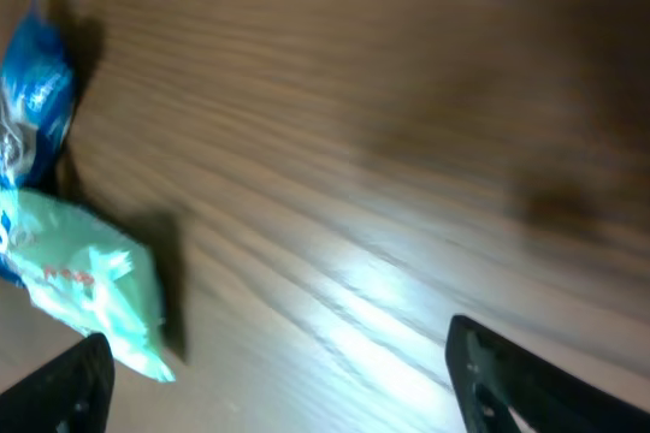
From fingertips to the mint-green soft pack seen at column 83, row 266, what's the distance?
134 mm in a straight line.
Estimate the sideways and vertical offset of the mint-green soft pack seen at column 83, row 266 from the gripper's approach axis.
The in-plane displacement from the gripper axis to the mint-green soft pack seen at column 83, row 266 amounts to 92 mm to the left and 32 mm down.
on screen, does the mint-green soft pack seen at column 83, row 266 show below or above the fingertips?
The mint-green soft pack seen at column 83, row 266 appears above the fingertips in the photo.
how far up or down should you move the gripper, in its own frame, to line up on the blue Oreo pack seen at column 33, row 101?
The up/down move of the end effector in its own frame that lines it up with the blue Oreo pack seen at column 33, row 101 is 42 mm up.
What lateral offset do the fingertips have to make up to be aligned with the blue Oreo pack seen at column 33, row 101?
About 121 mm to the left, I think.
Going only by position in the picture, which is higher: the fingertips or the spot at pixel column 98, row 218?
The spot at pixel column 98, row 218 is higher in the picture.
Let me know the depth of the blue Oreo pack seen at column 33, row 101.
The camera is 198 mm from the blue Oreo pack seen at column 33, row 101.
